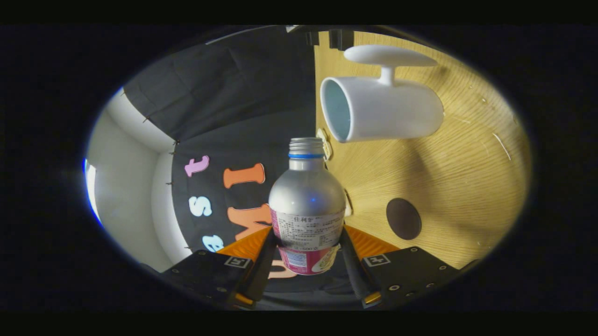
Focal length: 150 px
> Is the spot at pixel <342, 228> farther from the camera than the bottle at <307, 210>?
yep
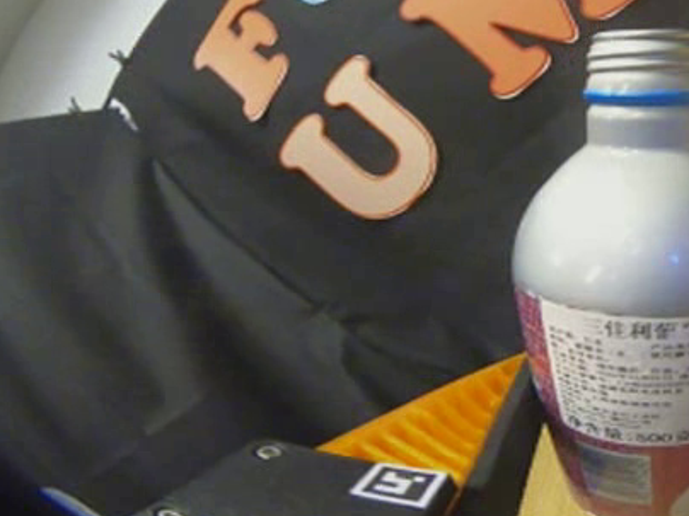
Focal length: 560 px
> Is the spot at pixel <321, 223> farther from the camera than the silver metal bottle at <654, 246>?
yep
